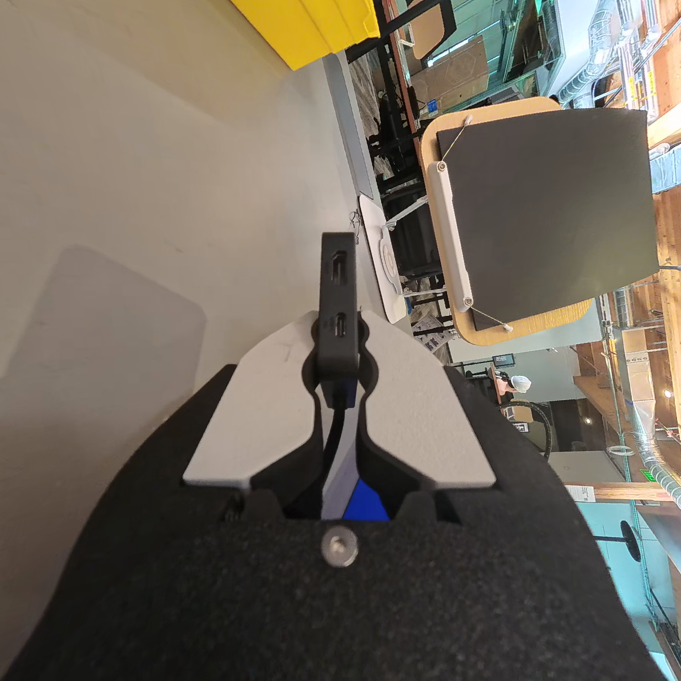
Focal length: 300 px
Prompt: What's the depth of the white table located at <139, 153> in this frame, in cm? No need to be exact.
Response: roughly 16 centimeters

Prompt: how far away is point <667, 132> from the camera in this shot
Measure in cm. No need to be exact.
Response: roughly 301 centimeters

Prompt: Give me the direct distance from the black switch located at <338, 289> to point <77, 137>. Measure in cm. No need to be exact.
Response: roughly 13 centimeters

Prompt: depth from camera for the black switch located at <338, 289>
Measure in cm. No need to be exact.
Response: roughly 11 centimeters

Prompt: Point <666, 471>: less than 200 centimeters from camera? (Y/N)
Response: N

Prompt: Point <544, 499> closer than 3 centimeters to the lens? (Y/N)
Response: N

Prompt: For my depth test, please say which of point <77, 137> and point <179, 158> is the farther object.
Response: point <179, 158>

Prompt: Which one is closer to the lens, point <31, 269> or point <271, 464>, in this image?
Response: point <271, 464>

